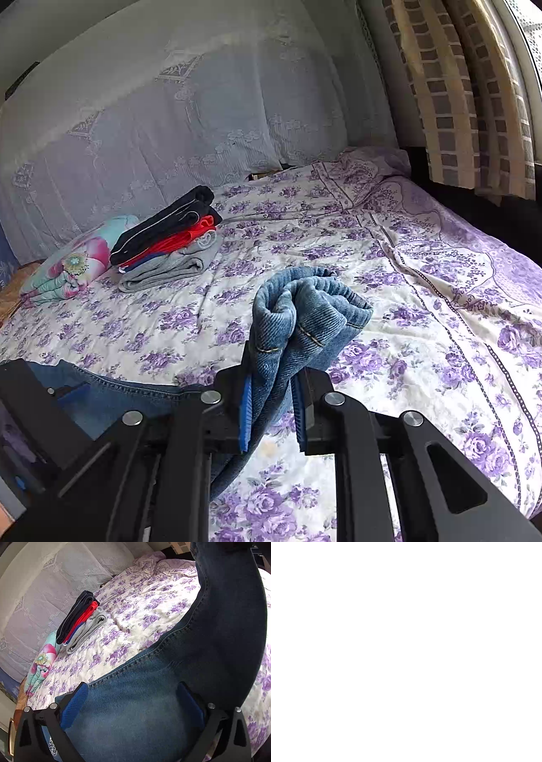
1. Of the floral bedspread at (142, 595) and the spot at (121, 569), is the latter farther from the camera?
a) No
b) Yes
b
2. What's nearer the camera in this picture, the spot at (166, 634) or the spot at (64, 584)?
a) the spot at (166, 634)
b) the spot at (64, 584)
a
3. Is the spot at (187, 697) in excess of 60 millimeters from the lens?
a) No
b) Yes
b
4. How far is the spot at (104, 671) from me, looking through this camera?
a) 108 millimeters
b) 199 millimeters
b
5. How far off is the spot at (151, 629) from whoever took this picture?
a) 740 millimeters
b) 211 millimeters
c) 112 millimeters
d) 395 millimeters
b
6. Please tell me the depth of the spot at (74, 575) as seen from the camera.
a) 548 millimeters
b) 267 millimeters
a
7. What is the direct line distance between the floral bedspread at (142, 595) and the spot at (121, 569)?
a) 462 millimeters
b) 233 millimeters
a
